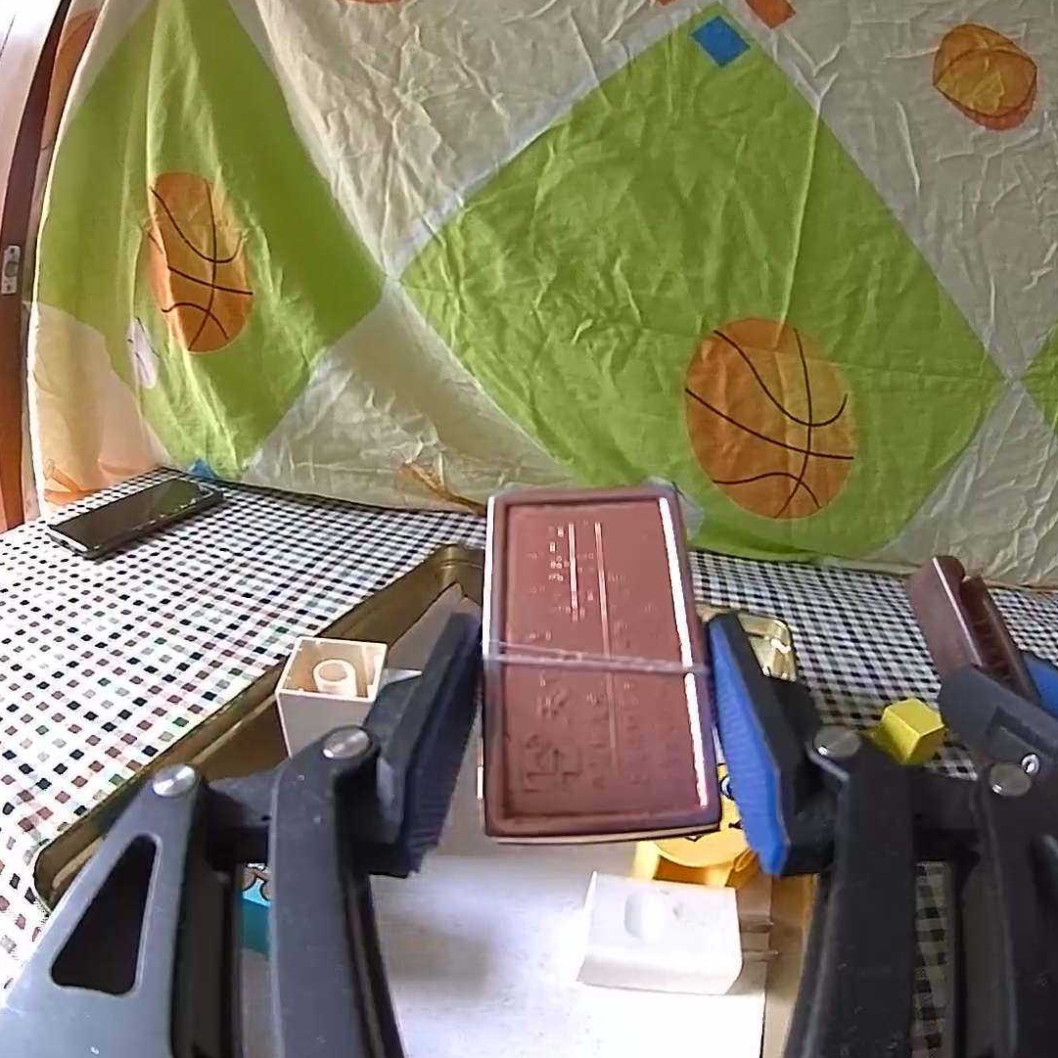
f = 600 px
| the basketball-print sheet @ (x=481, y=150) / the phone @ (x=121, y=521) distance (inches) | 15.7 |
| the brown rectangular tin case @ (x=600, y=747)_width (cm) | 4.1 |
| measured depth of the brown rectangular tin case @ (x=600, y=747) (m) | 0.098 |
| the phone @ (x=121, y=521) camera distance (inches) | 14.1 |
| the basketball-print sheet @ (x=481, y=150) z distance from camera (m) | 0.403 |
